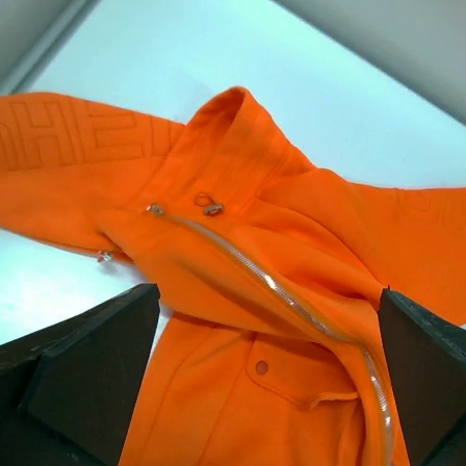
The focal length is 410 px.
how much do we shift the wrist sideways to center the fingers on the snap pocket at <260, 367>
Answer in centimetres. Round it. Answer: 2cm to the left
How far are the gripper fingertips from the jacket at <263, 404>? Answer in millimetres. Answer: ~344mm
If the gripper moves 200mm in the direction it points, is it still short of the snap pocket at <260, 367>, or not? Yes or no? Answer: no
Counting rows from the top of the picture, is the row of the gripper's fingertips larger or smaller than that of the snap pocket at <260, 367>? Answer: smaller
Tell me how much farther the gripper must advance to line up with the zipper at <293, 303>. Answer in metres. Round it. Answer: ~0.12m
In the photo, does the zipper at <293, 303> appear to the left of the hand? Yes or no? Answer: no
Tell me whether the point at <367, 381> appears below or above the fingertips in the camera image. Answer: below
